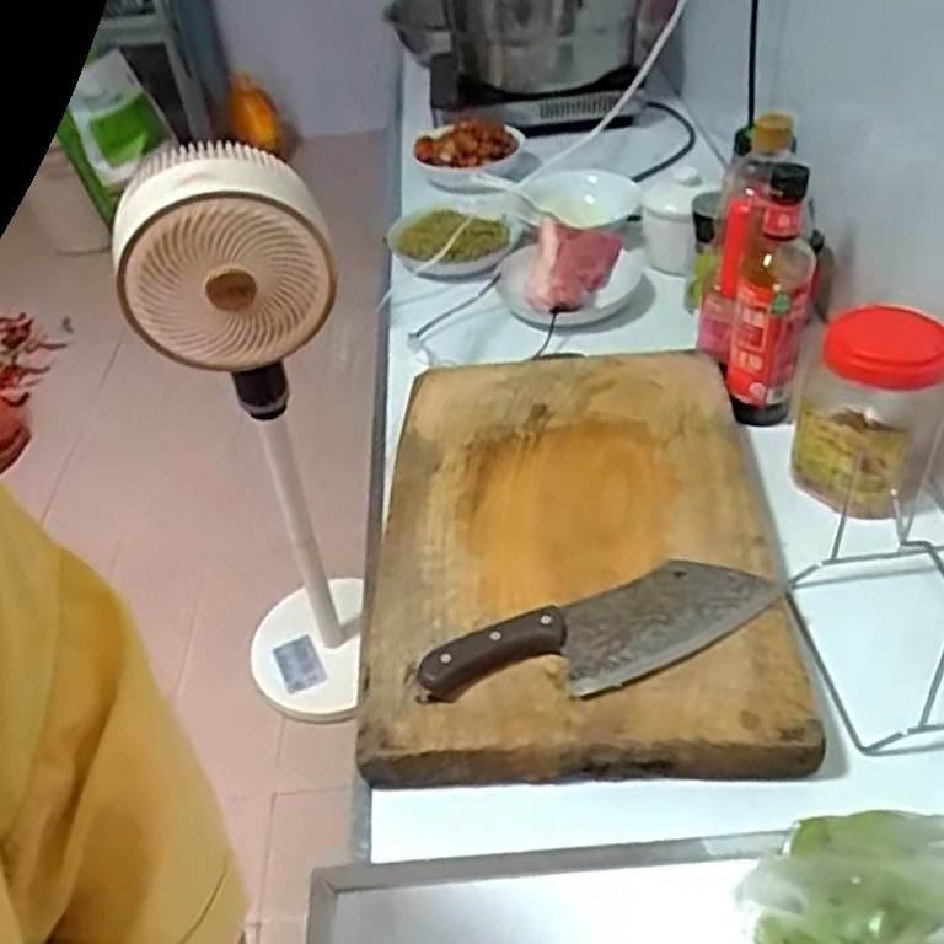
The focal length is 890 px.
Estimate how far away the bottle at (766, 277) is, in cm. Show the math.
Edge pixels: (795, 162), (752, 425)
True size ~ 24.1 cm
Size in pixels = sqrt((795 - 752)**2 + (425 - 162)**2) = 266 px
Depth = focal length * true size / size in pixels = 890 * 24.1 / 266 = 80.6 cm
